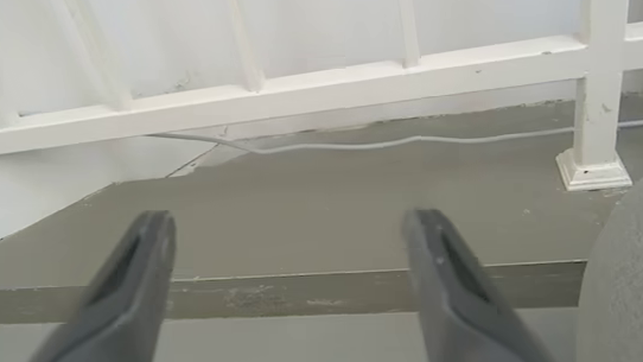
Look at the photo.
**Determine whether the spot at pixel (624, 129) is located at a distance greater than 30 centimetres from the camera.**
Yes.

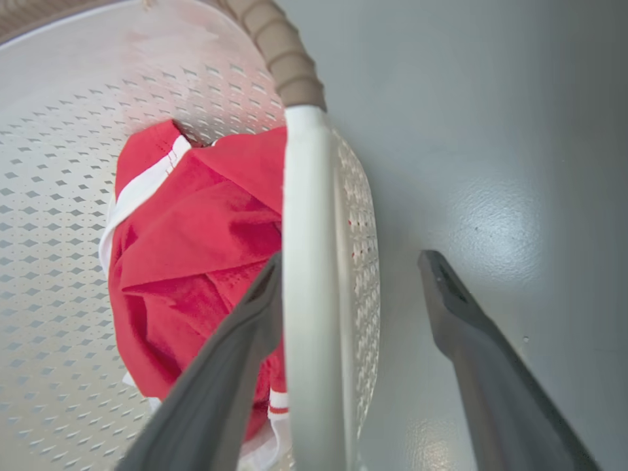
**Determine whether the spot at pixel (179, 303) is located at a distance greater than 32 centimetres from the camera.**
No.

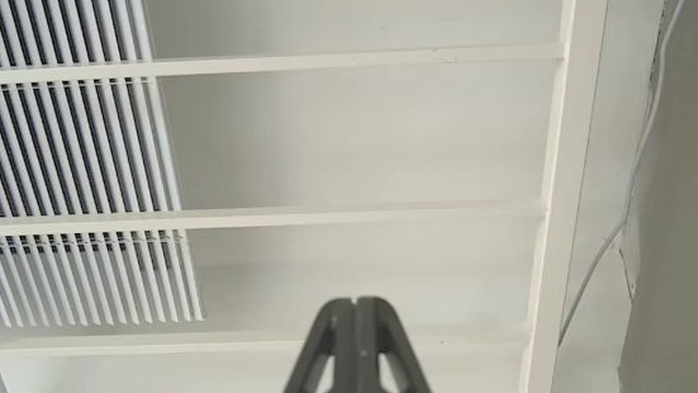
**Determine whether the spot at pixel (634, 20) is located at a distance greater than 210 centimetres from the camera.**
No.

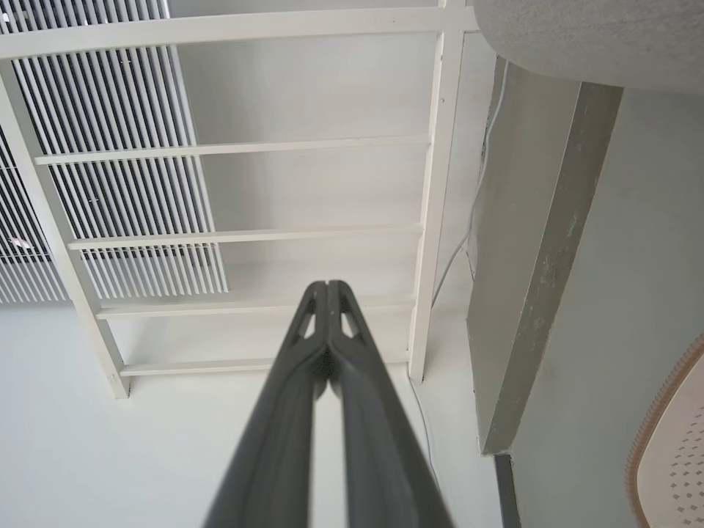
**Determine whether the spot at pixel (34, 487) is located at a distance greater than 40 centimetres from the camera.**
Yes.

